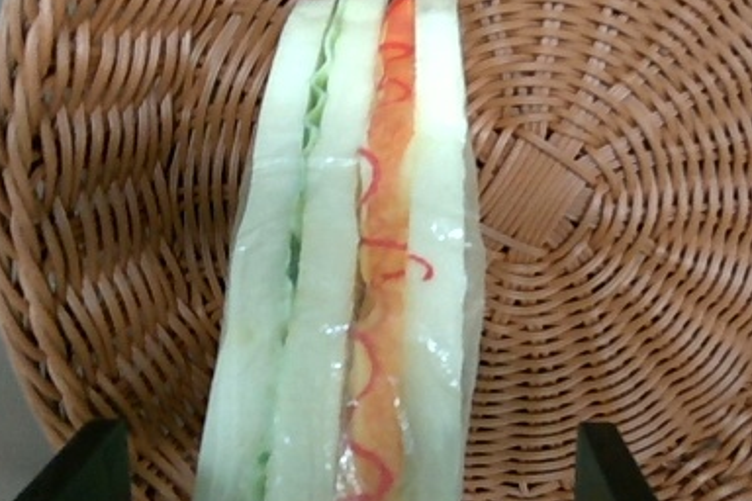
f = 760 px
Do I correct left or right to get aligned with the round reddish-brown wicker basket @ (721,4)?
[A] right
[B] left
[A]

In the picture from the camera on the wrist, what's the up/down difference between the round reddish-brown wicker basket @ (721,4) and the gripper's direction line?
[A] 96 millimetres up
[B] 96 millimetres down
[A]

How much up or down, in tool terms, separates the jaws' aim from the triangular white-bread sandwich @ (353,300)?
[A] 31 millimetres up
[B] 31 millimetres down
[A]

